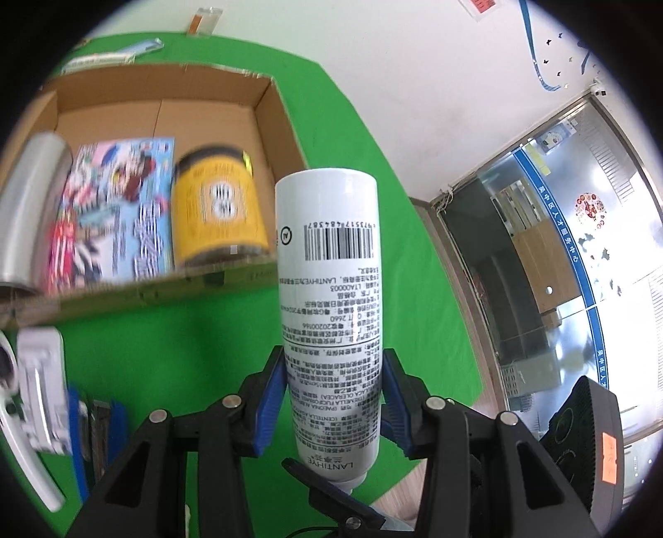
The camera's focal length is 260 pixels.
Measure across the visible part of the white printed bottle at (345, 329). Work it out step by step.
Real span ≈ 4.0 cm
Endpoints: (282, 332), (382, 328)
Span in pixels = √((382 - 282)² + (332 - 328)²) = 100 px
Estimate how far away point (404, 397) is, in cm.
7.8
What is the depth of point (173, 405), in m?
0.162
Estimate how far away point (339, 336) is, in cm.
9.0
